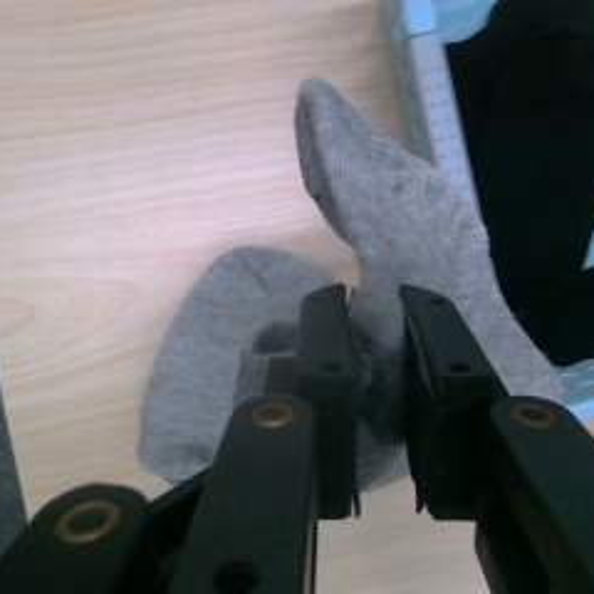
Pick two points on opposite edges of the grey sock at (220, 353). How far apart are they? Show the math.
Real size ≈ 11.7 cm
Endpoints: (149, 470), (283, 252)
Size in pixels = √((283 − 149)² + (470 − 252)²) = 256 px
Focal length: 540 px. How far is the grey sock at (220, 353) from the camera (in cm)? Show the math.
Depth = focal length × real size ÷ size in pixels = 540 × 11.7 ÷ 256 = 24.7 cm
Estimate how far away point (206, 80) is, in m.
0.257
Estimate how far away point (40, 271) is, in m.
0.252
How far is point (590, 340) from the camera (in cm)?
24.3
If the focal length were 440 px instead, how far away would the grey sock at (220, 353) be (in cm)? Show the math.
Depth = focal length × real size ÷ size in pixels = 440 × 11.7 ÷ 256 = 20.1 cm
